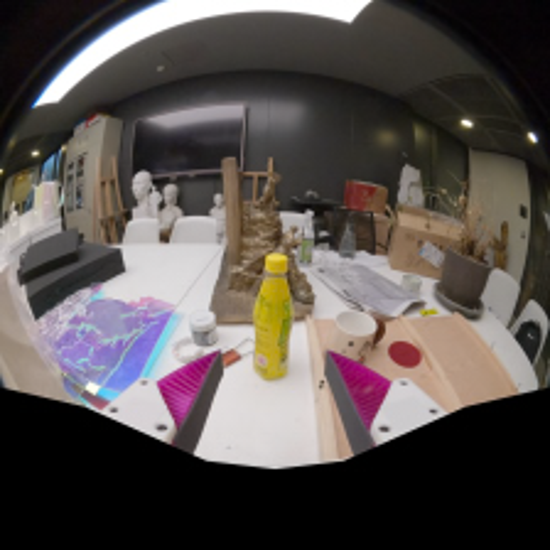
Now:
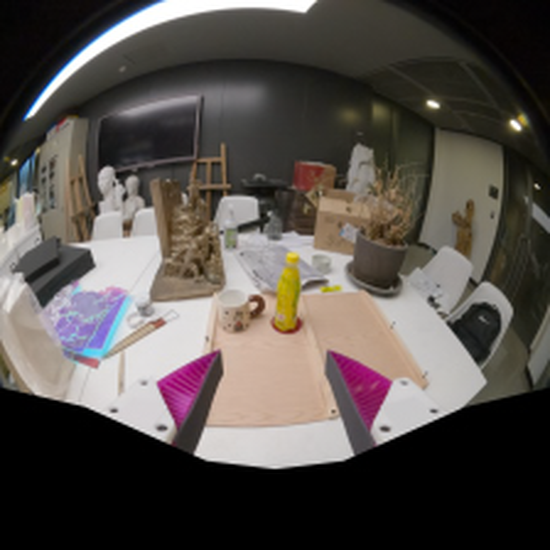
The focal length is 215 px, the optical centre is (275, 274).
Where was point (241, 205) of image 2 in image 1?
[297, 221]
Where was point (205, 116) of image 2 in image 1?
[250, 128]
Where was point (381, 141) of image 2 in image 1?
[422, 162]
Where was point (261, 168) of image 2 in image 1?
[311, 185]
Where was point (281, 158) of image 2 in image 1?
[330, 177]
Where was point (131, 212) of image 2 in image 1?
[168, 222]
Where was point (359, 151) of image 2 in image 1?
[408, 171]
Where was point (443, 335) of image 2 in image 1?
[517, 351]
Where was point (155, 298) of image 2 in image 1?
[220, 319]
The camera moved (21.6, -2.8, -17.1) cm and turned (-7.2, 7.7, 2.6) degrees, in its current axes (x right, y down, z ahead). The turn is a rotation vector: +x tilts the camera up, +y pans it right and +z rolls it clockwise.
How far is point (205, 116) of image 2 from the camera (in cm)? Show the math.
Same point in image 1: (250, 128)
Lens distortion: too large to triangulate
Depth ≈ 194.1 cm
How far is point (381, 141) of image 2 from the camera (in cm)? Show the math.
Same point in image 1: (422, 162)
Lens distortion: too large to triangulate
Depth ≈ 256.9 cm
